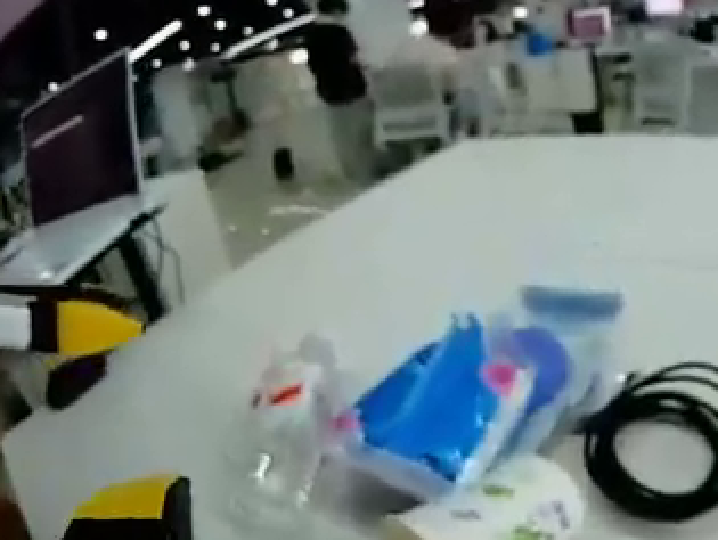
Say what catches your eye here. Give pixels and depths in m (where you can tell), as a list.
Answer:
- bottle (281,434): 0.296 m
- printed paper cup (488,538): 0.173 m
- cable (678,438)
- blue packet (461,393): 0.300 m

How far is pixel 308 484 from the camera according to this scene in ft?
0.957

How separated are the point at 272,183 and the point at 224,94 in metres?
1.331

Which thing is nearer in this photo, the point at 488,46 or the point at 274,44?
the point at 488,46

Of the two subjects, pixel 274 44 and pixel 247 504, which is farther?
pixel 274 44

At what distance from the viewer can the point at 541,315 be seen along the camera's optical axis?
38.5 centimetres

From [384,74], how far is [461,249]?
2.533 m

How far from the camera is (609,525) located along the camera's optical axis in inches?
8.12

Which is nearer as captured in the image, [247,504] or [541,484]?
[541,484]

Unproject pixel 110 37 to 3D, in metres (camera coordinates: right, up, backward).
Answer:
(-2.965, 2.553, -4.530)

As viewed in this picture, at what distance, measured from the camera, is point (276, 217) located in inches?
154.40

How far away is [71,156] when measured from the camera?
687 millimetres

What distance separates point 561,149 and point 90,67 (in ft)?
2.957

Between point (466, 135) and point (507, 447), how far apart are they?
300.8cm

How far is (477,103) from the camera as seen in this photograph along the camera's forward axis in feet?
9.622

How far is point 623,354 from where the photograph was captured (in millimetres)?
324

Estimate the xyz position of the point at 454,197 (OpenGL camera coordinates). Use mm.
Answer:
(155, 120, -776)

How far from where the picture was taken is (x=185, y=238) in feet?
6.338
